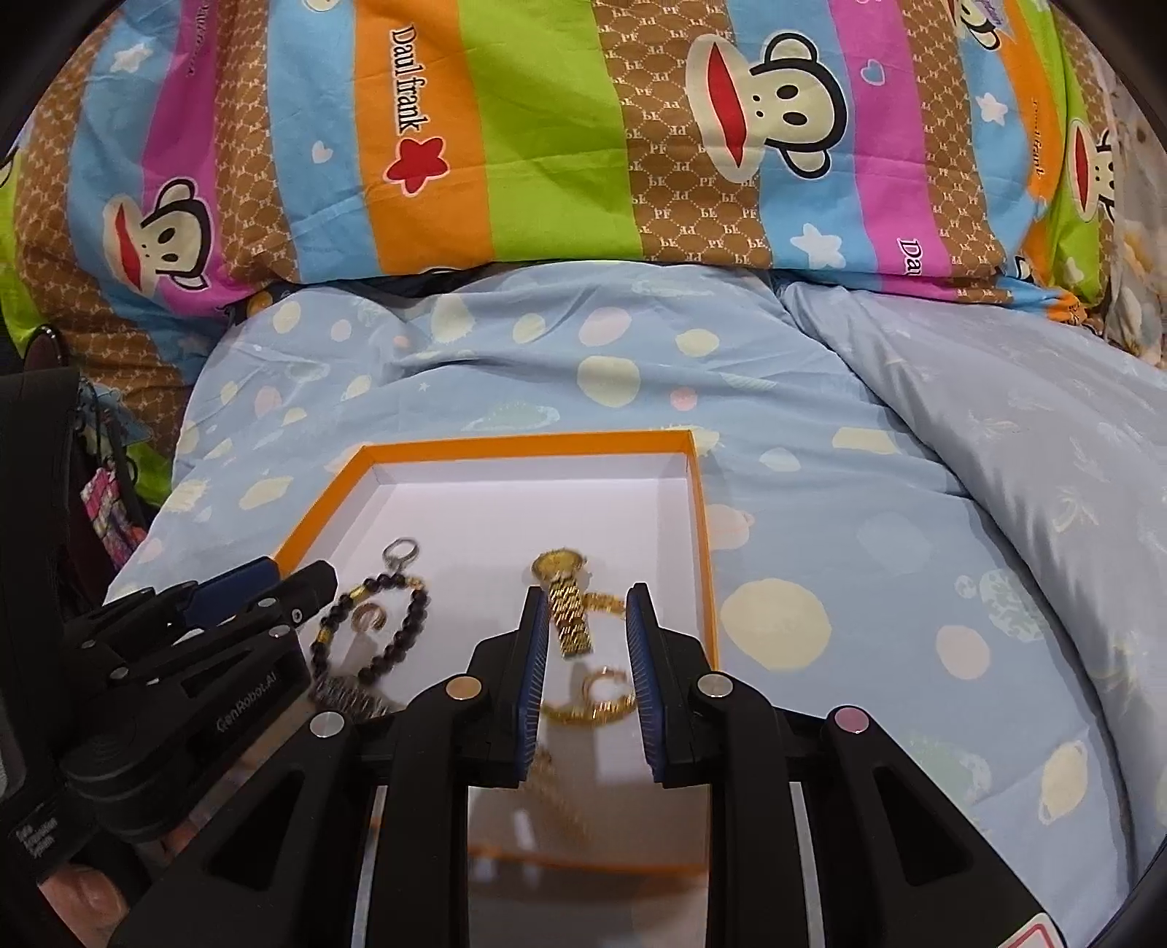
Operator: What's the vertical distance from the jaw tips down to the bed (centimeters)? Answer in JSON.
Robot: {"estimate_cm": 4.7}
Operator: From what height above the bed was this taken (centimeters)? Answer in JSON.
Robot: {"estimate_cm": 15.6}
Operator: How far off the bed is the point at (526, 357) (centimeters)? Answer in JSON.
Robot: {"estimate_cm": 2.8}
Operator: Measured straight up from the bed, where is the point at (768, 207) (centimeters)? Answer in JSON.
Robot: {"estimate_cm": 12.5}
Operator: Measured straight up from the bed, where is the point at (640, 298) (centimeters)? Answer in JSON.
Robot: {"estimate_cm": 4.9}
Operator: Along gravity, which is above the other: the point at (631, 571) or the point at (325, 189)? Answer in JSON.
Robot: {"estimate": "point at (325, 189)"}
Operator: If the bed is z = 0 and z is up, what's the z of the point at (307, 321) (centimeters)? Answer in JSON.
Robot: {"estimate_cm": 7.7}
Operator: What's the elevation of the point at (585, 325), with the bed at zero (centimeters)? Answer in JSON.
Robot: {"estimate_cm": 2.9}
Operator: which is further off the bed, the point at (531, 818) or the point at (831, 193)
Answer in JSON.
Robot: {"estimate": "point at (831, 193)"}
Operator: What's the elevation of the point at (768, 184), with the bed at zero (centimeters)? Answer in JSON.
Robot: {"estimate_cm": 15.3}
